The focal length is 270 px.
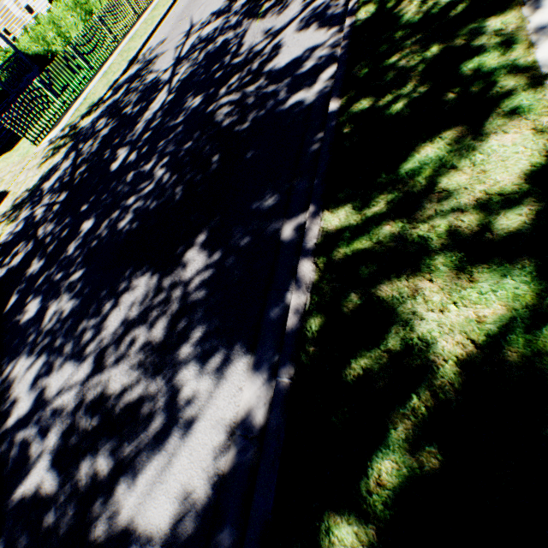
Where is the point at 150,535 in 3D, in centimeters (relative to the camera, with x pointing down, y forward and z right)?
(219, 229, -103)

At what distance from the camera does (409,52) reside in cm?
352

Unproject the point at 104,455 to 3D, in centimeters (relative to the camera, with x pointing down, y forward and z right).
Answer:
(189, 285, -176)

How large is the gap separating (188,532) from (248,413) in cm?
97

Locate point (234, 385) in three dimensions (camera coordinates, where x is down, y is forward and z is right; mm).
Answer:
(1055, 2586, -376)

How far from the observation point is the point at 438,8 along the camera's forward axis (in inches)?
145

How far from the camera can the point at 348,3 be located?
16.8 feet

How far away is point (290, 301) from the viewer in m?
2.74

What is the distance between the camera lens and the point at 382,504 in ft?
5.48

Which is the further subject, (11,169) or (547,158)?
(11,169)

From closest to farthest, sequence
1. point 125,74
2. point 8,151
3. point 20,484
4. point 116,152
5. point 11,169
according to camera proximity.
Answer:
point 20,484 → point 116,152 → point 125,74 → point 11,169 → point 8,151

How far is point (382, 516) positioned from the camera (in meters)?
1.65

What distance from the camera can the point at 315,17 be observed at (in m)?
5.48

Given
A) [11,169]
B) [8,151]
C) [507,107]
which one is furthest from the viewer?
[8,151]

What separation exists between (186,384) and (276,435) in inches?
46.0

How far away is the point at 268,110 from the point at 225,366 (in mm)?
4143

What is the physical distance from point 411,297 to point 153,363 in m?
2.78

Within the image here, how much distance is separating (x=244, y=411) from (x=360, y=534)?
3.81 ft

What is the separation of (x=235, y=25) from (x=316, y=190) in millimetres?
7346

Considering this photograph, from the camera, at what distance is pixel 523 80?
2.60 m

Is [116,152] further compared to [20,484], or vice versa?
[116,152]

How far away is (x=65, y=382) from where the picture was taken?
3650mm
